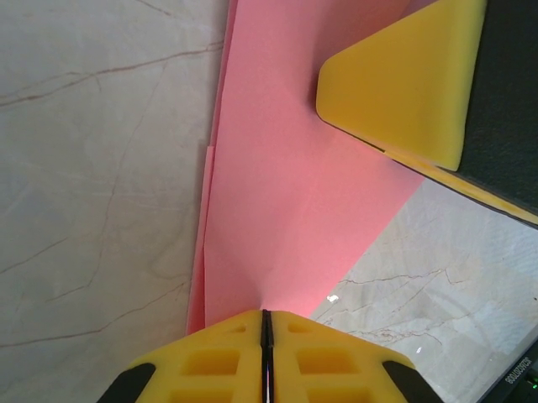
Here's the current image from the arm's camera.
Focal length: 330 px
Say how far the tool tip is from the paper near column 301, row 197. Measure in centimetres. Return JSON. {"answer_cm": 3.9}
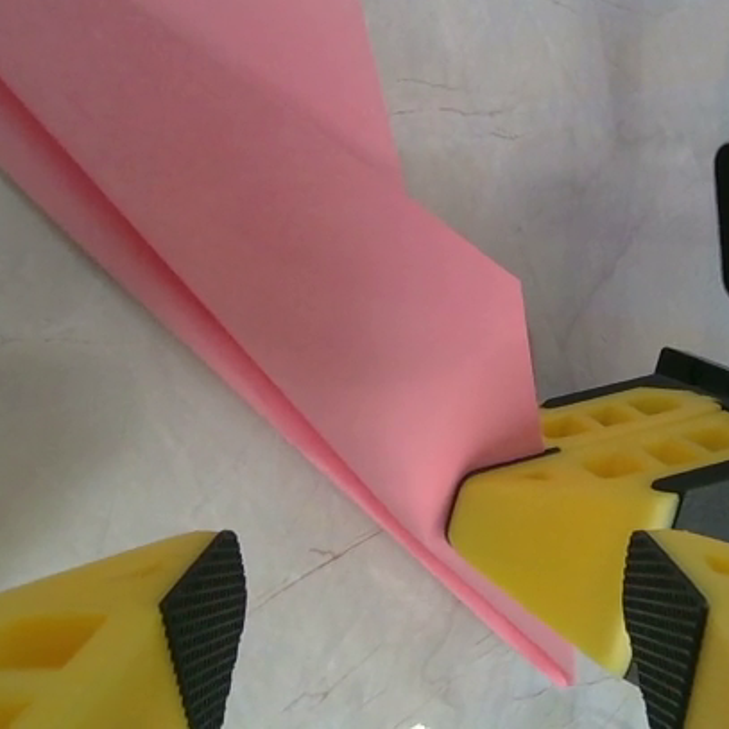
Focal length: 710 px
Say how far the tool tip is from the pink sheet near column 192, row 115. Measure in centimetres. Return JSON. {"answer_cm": 7.2}
